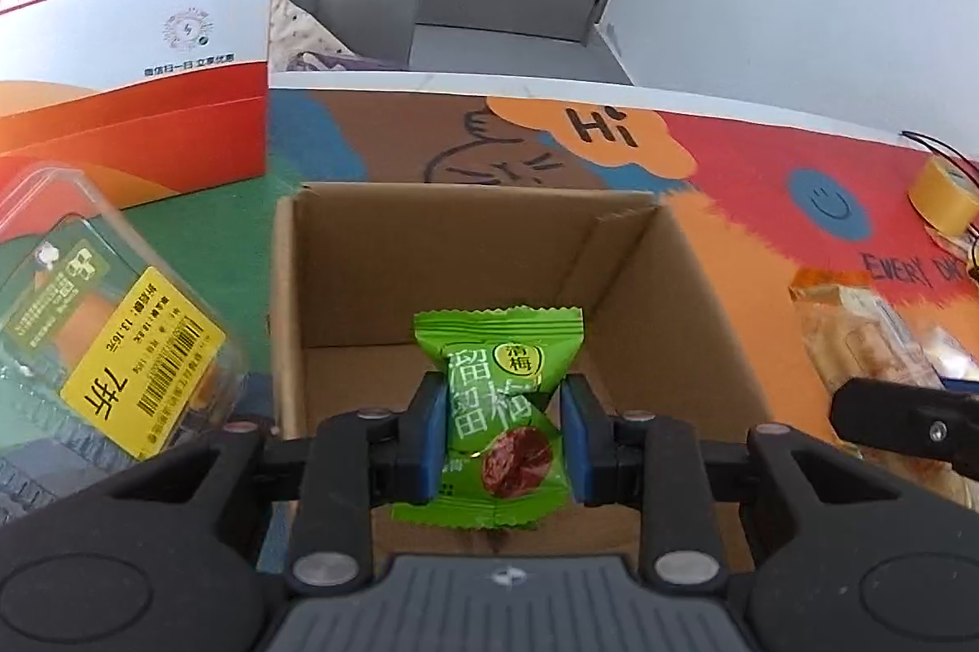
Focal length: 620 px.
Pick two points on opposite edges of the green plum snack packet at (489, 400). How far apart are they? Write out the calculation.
Actual span ≈ 5.7 cm
Edge pixels: (478, 529), (498, 309)
Span in the image = sqrt((498 - 478)^2 + (529 - 309)^2) = 221 px
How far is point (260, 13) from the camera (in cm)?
26.3
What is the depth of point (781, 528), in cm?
7.1
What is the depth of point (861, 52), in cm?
102.0
